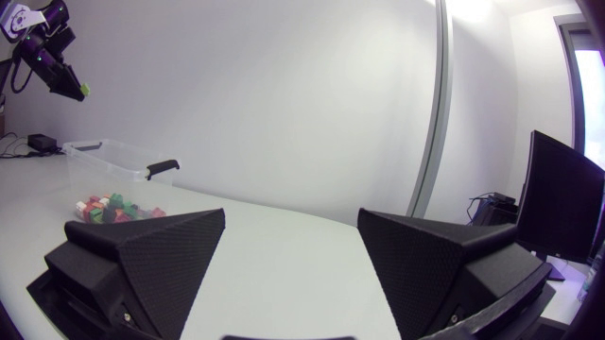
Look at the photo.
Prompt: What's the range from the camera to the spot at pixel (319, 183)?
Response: That's 83.4 cm.

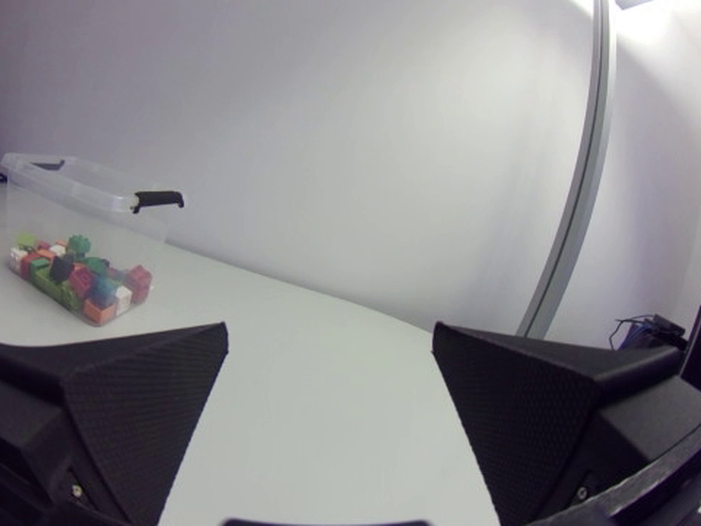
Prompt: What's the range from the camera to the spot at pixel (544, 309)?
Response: That's 65.3 cm.

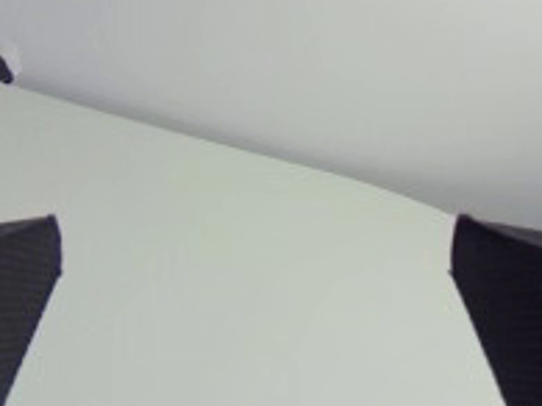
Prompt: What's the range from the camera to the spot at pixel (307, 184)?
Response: That's 76.6 cm.

